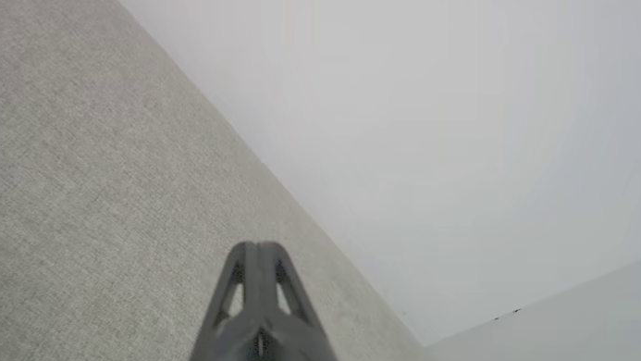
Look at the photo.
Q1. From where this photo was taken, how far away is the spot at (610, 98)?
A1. 25.8 in

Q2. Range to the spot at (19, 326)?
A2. 6.4 in

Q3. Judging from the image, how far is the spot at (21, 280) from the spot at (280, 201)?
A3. 10.9 in

